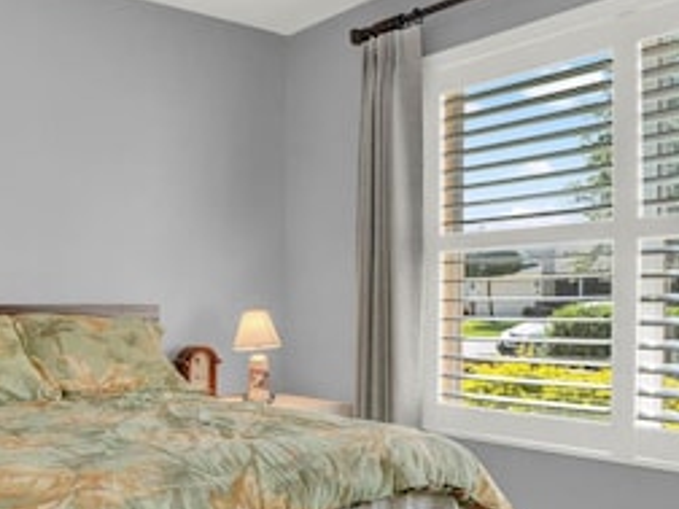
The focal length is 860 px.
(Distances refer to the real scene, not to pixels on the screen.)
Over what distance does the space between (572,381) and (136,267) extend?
7.04ft

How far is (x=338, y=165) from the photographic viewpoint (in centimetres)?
452

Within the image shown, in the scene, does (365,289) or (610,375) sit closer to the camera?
(610,375)

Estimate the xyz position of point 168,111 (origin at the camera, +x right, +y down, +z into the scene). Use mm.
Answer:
(-876, -715, 4393)

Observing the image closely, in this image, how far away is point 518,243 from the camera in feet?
12.0

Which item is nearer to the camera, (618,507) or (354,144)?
(618,507)

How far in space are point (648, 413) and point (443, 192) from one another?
138cm

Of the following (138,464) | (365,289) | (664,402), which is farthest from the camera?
(365,289)

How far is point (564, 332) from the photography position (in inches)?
136

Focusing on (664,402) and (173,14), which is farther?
(173,14)

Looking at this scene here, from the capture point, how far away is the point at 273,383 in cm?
475

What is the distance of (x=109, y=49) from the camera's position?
13.8 ft

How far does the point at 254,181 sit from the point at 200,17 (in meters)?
0.89

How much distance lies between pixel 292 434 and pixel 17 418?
99cm

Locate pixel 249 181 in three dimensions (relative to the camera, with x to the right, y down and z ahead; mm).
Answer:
(-499, -386, 4705)

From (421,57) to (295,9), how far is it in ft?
2.74

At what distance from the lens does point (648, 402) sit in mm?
3165

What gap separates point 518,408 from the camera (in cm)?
362

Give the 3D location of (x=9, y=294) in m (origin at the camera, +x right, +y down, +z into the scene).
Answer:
(-1.49, 0.19, 3.79)

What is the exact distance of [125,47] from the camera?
425 centimetres

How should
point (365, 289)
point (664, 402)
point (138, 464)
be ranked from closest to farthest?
point (138, 464)
point (664, 402)
point (365, 289)

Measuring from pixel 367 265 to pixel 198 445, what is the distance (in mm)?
1948

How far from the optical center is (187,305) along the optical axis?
4.41 meters
